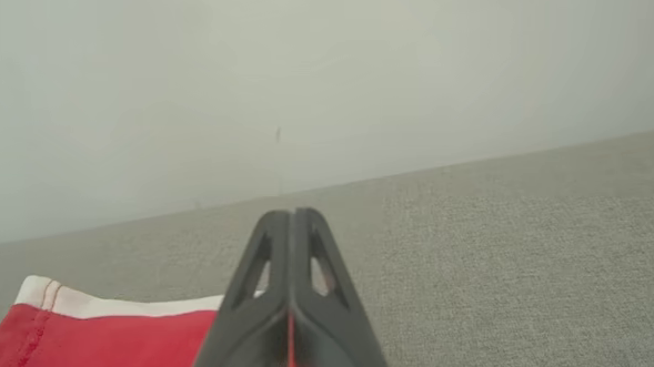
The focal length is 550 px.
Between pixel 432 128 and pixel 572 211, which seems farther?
pixel 432 128

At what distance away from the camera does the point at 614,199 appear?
1.089 ft

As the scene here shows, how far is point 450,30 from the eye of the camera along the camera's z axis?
53.4 cm

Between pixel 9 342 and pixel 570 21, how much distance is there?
0.52 metres

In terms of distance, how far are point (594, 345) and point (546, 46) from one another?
371 mm

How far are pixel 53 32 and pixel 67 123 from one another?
0.10 metres

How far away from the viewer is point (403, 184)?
0.42 meters

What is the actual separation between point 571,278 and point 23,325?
269 mm

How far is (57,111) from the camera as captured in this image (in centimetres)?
60.6

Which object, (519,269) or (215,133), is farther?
(215,133)

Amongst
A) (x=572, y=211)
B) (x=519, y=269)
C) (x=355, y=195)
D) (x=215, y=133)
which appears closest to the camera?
(x=519, y=269)

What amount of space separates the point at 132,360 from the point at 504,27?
0.45 meters

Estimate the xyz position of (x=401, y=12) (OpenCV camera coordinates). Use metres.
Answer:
(0.070, -0.163, 0.531)

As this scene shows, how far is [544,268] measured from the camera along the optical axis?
0.28 meters

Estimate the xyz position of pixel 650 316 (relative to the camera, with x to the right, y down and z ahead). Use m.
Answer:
(0.144, 0.059, 0.242)

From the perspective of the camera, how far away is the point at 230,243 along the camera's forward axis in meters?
0.39

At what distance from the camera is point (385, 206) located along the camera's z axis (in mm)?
387

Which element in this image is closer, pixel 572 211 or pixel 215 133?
pixel 572 211

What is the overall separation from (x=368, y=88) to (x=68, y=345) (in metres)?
0.40

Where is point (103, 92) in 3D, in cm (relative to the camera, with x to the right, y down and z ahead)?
(-24.4, -9.9, 59.0)

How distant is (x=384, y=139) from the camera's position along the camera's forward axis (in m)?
0.59

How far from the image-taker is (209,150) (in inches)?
24.03

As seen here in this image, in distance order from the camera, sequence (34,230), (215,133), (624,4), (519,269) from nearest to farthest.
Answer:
(519,269) < (624,4) < (215,133) < (34,230)
